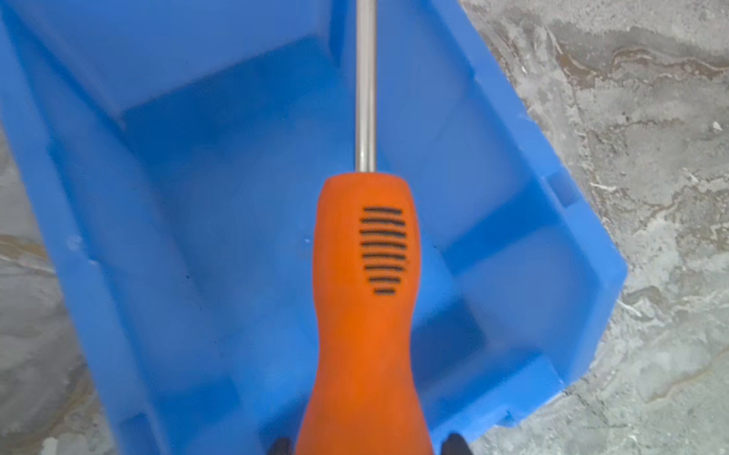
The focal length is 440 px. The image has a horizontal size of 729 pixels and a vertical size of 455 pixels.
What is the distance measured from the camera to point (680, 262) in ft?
0.872

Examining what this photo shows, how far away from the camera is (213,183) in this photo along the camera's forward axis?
242 millimetres

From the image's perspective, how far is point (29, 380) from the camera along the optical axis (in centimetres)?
21.7

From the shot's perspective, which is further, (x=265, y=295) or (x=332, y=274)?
(x=265, y=295)

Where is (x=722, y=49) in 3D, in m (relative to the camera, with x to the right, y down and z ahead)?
(0.259, -0.121, 0.307)

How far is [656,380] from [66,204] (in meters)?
0.291

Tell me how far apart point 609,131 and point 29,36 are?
0.308 metres

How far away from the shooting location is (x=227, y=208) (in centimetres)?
24.0

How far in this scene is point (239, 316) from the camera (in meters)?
0.230

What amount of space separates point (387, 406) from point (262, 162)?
0.610ft

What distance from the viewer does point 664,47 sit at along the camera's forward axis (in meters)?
0.302

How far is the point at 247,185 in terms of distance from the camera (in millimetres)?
244

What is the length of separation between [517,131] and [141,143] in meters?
0.198

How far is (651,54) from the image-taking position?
0.299m

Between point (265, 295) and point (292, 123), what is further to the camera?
point (292, 123)

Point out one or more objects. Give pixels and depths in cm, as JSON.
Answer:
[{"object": "screwdriver", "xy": [367, 314], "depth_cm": 9.0}]

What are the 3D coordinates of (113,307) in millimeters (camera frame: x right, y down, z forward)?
(-72, 21, 128)

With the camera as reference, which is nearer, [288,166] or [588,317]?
[588,317]
